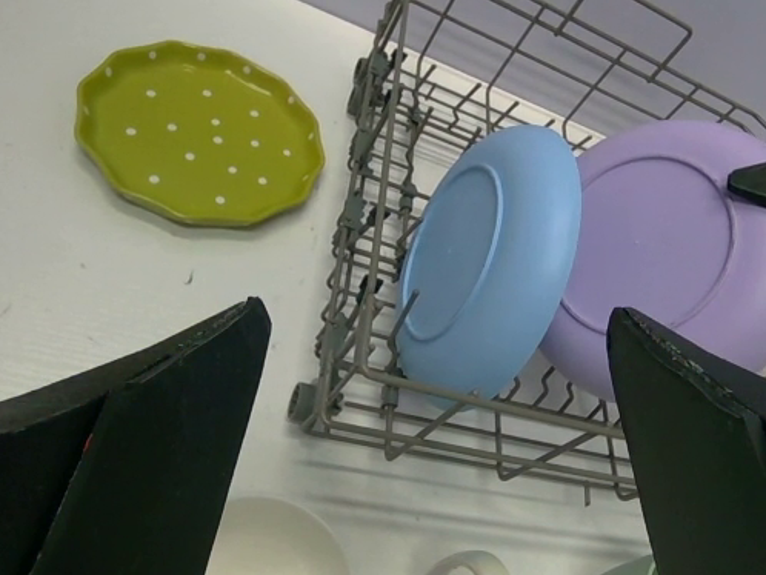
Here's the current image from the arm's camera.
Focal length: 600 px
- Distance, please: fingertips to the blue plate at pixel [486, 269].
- The gap between the jaw tips and the blue plate at pixel [486, 269] is about 194 mm.
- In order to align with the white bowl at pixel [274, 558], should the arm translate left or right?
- Measured against the claw, the white bowl at pixel [274, 558] lies left.
